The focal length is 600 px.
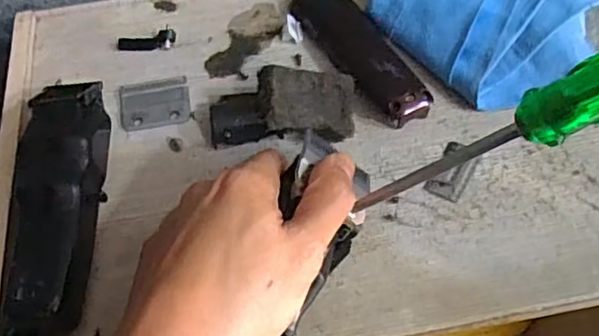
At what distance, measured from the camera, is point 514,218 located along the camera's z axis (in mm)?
348

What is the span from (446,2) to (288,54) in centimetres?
11.3

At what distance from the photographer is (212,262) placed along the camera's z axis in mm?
253

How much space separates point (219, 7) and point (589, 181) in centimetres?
28.6

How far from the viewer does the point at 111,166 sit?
383 millimetres

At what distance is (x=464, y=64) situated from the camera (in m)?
0.391

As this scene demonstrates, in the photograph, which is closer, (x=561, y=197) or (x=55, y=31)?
(x=561, y=197)

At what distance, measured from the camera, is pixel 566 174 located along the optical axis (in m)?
0.362

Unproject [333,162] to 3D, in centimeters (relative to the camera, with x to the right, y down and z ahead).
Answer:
(1.7, -0.2, 29.7)

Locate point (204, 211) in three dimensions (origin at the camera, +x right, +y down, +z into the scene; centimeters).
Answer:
(-4.3, 2.0, 27.4)

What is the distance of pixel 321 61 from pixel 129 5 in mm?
161

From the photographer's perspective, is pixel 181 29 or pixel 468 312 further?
pixel 181 29

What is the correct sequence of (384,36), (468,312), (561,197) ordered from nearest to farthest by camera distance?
(468,312), (561,197), (384,36)

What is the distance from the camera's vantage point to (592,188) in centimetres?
35.6

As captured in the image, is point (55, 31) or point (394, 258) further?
point (55, 31)

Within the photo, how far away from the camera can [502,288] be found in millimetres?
326

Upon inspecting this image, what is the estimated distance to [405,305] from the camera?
0.323 metres

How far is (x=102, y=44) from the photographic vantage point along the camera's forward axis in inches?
17.52

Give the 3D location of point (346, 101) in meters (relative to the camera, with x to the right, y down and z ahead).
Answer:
(0.030, -0.043, 0.385)

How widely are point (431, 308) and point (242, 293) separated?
0.121m

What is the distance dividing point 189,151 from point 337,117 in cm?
9.8

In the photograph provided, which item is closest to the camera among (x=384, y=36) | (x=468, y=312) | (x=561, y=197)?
(x=468, y=312)

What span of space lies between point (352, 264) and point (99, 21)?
27.5cm
